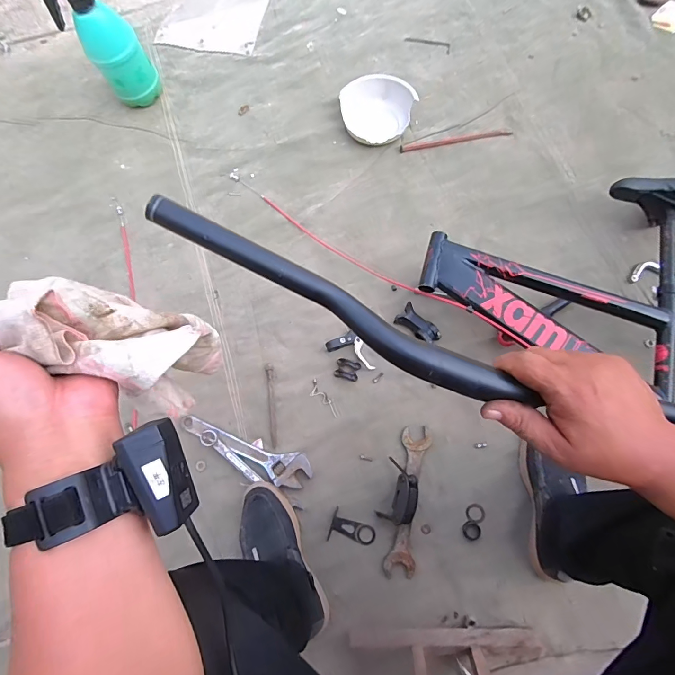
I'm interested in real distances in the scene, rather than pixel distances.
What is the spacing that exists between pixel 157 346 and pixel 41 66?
1260 millimetres

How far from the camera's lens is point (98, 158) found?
94.4 cm

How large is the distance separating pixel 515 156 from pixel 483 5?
509mm

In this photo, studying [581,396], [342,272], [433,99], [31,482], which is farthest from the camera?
[433,99]

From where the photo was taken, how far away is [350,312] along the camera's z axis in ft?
1.00

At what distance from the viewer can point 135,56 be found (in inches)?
34.60

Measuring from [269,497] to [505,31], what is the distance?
1323 millimetres

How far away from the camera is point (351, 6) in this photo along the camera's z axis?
1.06 m

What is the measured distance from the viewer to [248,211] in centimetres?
90.8

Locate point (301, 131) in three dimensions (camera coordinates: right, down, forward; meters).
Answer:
(-0.090, -0.520, 0.945)

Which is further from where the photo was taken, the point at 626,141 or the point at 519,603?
the point at 626,141

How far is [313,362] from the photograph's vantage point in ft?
2.61

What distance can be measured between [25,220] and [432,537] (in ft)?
3.80

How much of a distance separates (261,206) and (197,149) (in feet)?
0.77

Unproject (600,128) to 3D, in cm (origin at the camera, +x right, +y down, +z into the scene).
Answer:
(66.5, -52.9, 94.6)

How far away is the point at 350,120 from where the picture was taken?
903mm

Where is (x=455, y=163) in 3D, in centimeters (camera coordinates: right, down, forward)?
(28.9, -42.8, 91.9)

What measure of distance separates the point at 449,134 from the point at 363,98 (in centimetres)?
23.3

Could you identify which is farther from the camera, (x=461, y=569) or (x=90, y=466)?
(x=461, y=569)

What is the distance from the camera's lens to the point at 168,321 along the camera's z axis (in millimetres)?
346

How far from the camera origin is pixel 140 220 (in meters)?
0.90

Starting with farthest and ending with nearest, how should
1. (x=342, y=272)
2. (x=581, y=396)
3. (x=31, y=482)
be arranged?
1. (x=342, y=272)
2. (x=581, y=396)
3. (x=31, y=482)

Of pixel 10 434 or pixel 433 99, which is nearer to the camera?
pixel 10 434
